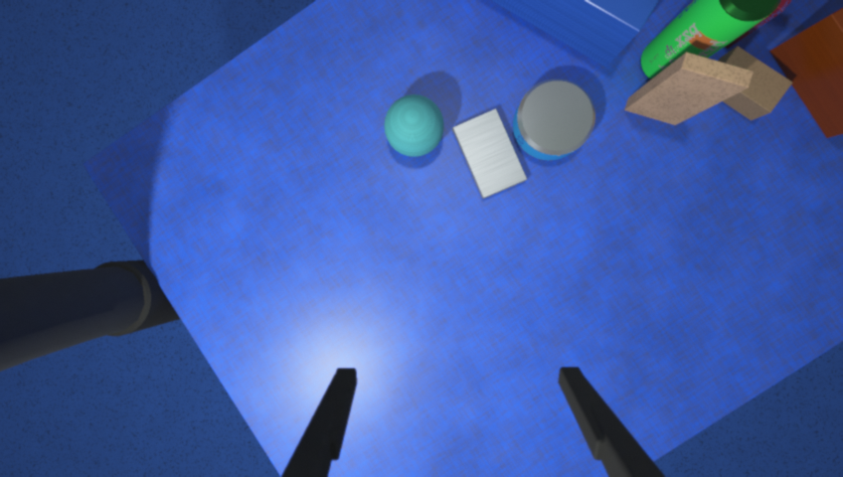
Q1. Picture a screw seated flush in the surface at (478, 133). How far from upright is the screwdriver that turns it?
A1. around 0°

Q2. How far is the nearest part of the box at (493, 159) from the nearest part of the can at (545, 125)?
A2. around 0.008 meters

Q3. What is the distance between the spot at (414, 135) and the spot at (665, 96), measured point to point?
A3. around 0.262 meters

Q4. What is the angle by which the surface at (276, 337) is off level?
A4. around 0°

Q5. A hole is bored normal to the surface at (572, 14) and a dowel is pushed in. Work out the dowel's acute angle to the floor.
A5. around 0°

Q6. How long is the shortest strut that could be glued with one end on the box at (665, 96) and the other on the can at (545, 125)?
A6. around 0.047 meters

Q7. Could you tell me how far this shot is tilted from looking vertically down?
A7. around 3°

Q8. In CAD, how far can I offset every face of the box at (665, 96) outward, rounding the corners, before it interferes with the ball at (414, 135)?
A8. around 0.213 meters

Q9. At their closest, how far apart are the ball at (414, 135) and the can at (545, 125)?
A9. around 0.082 meters

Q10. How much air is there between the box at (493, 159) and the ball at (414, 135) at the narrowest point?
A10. around 0.016 meters

